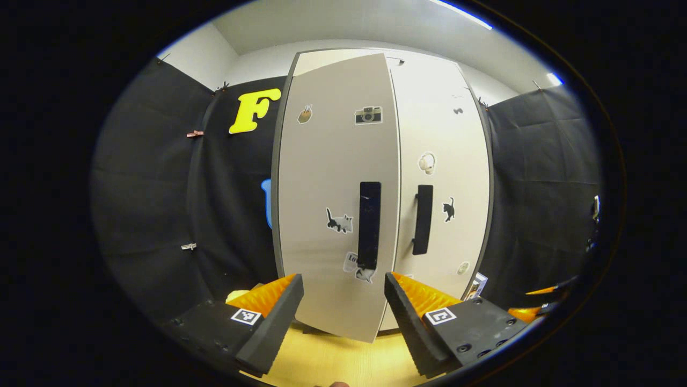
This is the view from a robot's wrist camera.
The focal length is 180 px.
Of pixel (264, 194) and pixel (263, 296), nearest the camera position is pixel (263, 296).
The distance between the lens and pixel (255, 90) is 74 centimetres.
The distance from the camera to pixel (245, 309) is 7 centimetres.
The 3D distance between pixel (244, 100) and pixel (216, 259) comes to 105 centimetres.
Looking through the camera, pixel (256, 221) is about 75 centimetres away.
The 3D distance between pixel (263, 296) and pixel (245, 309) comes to 2 centimetres.
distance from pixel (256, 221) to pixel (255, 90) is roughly 86 centimetres
